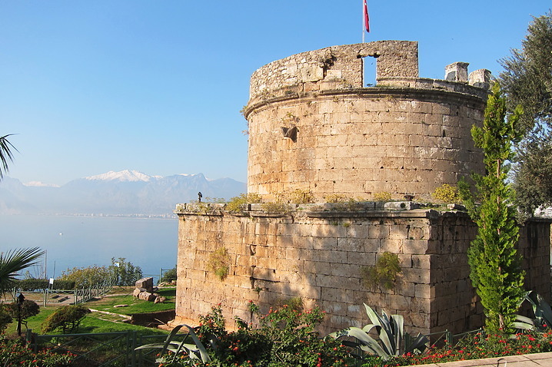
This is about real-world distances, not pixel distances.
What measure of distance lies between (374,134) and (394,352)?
570 cm

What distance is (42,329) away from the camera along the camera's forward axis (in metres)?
13.8

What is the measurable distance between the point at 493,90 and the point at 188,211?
979 centimetres

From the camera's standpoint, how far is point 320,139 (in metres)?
11.9

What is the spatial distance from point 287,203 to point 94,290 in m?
20.3

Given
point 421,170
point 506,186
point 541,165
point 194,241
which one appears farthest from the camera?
point 541,165

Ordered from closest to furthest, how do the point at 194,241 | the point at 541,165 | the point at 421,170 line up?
the point at 421,170 < the point at 194,241 < the point at 541,165

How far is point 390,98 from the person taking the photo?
11558 millimetres

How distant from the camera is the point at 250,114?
14.5 metres

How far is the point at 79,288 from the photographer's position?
107 feet

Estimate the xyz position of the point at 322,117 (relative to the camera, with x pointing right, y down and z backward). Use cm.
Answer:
(131, -187, -1198)

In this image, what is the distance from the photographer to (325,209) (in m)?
10.6

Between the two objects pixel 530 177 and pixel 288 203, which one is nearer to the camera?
pixel 288 203

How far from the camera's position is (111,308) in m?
19.5

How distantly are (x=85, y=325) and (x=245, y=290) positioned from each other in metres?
7.12

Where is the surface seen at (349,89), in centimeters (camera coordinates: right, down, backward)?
(202, -258, -1169)

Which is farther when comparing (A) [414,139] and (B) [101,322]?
(B) [101,322]

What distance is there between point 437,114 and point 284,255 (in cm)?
569

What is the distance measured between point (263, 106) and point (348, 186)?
397cm

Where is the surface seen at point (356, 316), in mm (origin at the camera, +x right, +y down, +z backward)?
(1905, 3159, -10052)

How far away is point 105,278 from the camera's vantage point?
36318mm

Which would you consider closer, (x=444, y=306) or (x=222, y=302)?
(x=444, y=306)

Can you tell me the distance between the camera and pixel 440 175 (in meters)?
11.5
